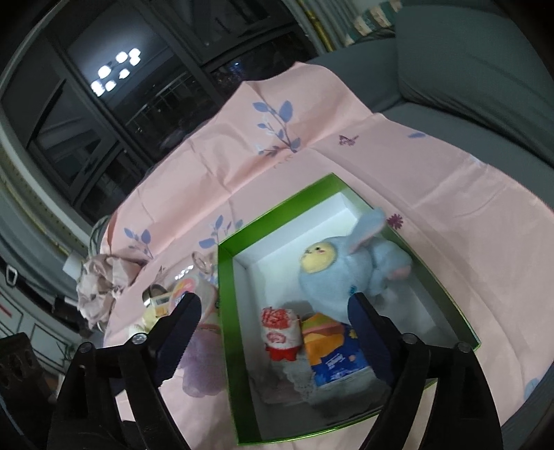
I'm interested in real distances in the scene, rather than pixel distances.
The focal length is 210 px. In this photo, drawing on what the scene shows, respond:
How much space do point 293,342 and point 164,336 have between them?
0.145 metres

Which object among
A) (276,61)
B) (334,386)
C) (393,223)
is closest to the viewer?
(334,386)

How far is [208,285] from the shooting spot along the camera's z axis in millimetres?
240

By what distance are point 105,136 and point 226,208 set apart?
1.067 metres

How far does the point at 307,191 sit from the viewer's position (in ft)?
0.961

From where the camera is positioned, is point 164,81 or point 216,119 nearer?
point 216,119

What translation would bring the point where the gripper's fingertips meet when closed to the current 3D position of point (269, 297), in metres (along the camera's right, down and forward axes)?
(-0.009, 0.049, 0.167)

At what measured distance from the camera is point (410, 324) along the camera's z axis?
17.5 cm

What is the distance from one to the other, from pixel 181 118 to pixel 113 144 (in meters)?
0.454

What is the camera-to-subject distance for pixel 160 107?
95.6 centimetres

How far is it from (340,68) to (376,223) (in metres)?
0.622

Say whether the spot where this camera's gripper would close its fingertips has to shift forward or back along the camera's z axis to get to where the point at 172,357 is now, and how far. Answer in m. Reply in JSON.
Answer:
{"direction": "back", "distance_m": 0.058}

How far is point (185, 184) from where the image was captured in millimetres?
585

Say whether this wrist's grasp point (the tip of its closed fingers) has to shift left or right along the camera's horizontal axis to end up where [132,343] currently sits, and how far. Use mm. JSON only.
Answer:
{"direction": "left", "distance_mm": 56}

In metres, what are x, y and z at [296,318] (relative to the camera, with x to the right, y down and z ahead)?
(0.020, 0.079, 0.196)

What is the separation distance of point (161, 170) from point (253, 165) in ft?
0.999

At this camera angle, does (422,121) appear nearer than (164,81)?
Yes

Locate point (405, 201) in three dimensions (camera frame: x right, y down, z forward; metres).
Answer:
(0.198, -0.054, 0.280)

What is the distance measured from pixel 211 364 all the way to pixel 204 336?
42 mm

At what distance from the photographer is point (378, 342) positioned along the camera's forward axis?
0.233ft

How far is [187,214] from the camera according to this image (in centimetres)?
62.2

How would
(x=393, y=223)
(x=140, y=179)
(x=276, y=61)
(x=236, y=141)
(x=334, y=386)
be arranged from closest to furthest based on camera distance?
(x=334, y=386) → (x=393, y=223) → (x=236, y=141) → (x=276, y=61) → (x=140, y=179)

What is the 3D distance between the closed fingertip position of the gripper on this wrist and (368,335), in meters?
0.064

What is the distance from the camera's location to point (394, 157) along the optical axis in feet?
1.157

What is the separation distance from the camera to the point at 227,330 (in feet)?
0.707

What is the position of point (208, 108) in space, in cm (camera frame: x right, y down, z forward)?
(-38.9, -75.7, 105.2)

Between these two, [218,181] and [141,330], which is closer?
[141,330]
